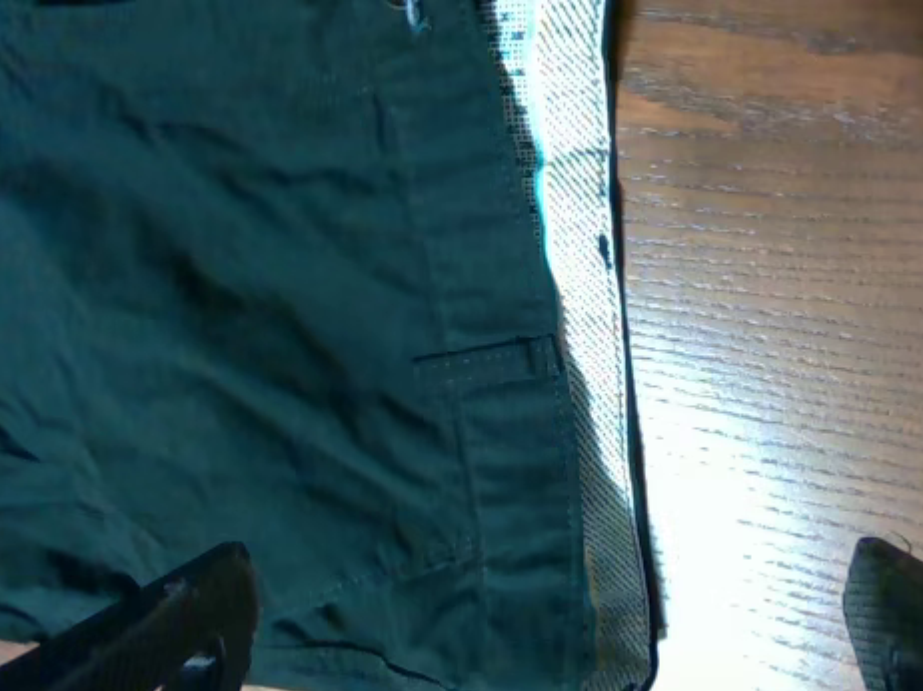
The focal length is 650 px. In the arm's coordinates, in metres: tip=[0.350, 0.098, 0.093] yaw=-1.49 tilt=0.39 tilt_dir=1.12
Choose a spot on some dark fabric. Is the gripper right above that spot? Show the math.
Dark fabric: pixel (238, 356)
Going straight down, the gripper lands at: (667, 396)
Offset right in the picture ≈ -0.149 m
Offset up in the picture ≈ 0.002 m
Picture right, in the arm's axes = (cos(yaw), sin(yaw)) = (cos(-1.49), sin(-1.49)) = (0.081, -0.997)
Picture up, in the arm's axes = (-sin(yaw), cos(yaw)) = (0.997, 0.081)
Move = offset right × picture right + offset up × picture up = -0.149 × (0.081, -0.997) + 0.002 × (0.997, 0.081) = (-0.010, 0.149) m
New position = tip + move = (0.350, 0.098) + (-0.010, 0.149) = (0.340, 0.247) m
Length of the move = √((-0.010)² + 0.149²) = 0.149 m
Lined up (within 0.02 m)? 0.149 ≥ 0.02, so no
